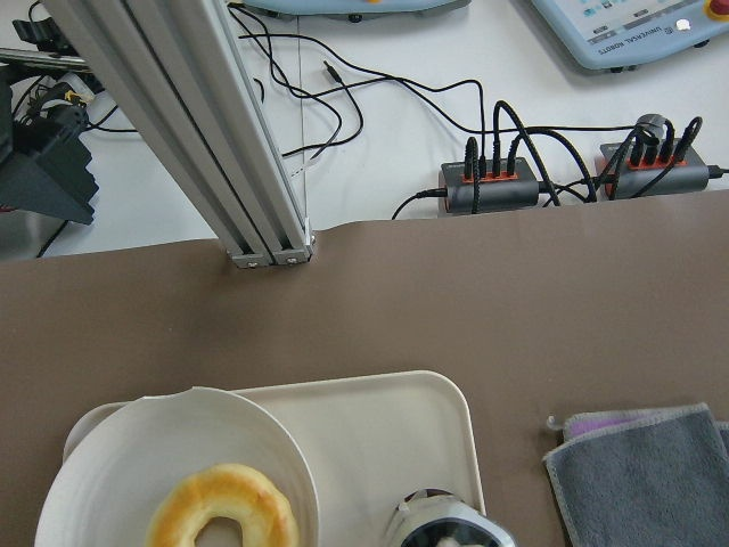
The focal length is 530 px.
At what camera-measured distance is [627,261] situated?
434 millimetres

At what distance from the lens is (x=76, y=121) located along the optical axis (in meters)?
0.572

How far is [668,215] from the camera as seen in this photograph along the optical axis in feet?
1.462

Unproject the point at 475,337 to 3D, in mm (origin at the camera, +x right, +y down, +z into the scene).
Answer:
(87, 53, 419)

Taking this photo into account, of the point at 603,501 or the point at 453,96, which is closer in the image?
the point at 603,501

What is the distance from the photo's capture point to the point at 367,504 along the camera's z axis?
14.95 inches

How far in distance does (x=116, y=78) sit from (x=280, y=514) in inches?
11.12

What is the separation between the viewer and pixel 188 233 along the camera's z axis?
0.588m

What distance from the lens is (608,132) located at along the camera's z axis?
1.956 ft

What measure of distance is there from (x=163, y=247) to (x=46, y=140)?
189 mm

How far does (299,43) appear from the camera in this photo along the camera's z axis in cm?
67.9

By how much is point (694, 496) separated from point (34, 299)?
0.538 metres

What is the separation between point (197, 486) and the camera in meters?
0.362

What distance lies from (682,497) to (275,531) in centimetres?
28.0

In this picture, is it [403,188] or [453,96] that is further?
[453,96]

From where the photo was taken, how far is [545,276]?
0.434 meters

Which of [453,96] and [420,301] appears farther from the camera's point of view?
[453,96]

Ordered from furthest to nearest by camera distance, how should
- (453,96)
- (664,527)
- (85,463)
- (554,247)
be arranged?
(453,96), (554,247), (85,463), (664,527)

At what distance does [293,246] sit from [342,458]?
168mm

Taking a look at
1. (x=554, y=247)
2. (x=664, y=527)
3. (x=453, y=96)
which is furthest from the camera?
(x=453, y=96)

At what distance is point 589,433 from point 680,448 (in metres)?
0.064

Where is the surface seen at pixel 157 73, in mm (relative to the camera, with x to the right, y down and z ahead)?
(-95, -91, 240)

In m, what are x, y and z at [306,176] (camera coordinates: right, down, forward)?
(-0.068, -0.110, 0.607)
